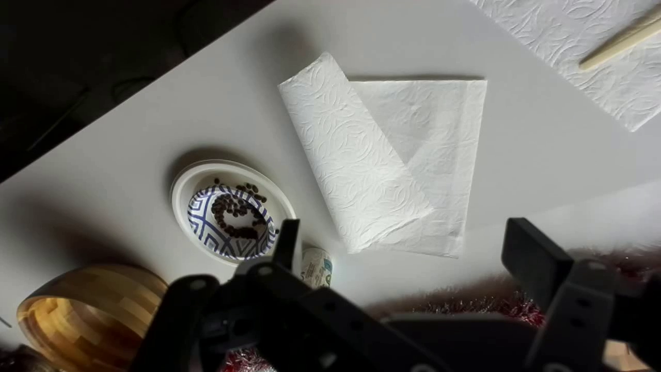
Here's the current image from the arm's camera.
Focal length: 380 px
Measured across, the white napkin @ [389, 132] comes to nine inches.
The range from the camera to the white napkin @ [389, 132] is twenty inches.
